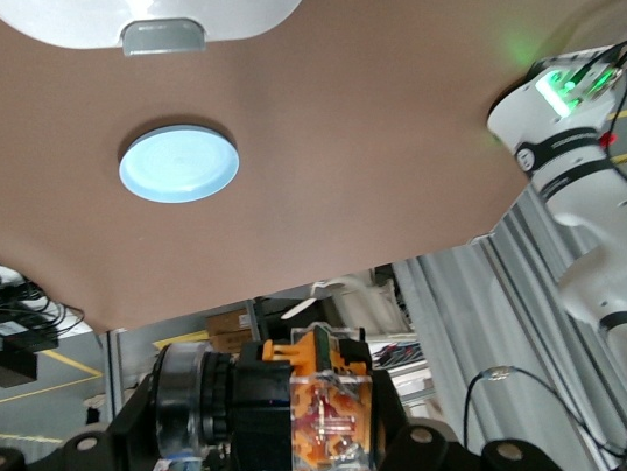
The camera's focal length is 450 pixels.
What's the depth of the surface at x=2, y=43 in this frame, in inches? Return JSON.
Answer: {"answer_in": 18.6}
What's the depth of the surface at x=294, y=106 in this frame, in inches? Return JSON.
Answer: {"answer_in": 27.3}
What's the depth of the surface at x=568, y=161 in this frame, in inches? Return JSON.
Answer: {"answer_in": 28.5}
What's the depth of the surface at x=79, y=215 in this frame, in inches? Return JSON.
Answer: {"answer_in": 30.6}
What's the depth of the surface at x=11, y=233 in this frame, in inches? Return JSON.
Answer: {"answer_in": 30.2}
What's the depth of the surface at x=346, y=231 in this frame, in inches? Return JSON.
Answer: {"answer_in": 45.3}
